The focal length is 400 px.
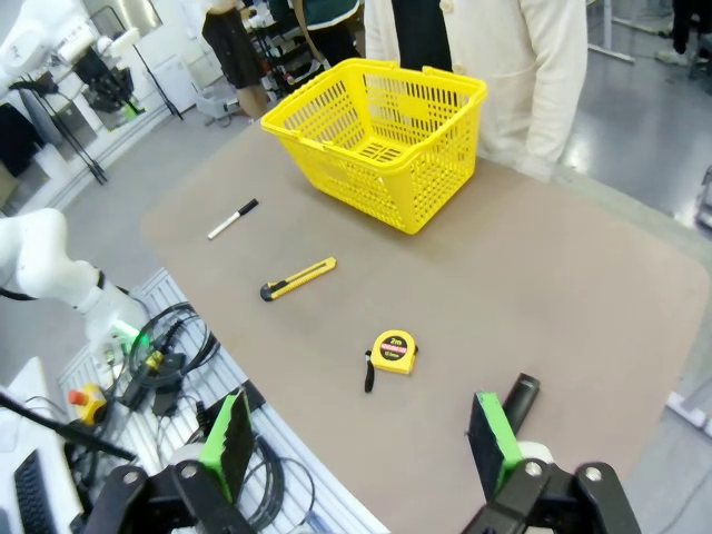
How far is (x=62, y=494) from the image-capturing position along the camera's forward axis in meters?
0.646

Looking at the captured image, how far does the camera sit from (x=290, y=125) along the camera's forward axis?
30.08 inches

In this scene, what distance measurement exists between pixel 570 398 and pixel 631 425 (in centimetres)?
9.4

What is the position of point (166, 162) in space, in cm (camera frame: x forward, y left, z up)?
(328.7, 171.9, 102.3)

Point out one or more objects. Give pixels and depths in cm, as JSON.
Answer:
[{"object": "yellow basket", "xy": [439, 184], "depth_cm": 63.2}, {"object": "black stapler", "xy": [520, 396], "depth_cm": 44.0}]

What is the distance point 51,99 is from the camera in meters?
3.048

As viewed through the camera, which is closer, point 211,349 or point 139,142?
point 211,349

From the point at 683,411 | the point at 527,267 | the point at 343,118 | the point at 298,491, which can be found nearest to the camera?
the point at 527,267

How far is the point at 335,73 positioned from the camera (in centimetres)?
75.8

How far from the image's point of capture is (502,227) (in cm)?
64.0

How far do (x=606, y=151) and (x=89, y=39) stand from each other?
2.337 metres

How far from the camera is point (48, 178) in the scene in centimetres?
340.7

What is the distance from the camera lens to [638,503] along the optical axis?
0.971m

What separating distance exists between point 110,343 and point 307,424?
2.093 ft

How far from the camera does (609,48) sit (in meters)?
2.488

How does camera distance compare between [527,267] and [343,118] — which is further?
[343,118]

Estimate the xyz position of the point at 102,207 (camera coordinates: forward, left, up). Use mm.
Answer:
(3246, 2382, 644)

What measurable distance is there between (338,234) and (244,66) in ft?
7.013
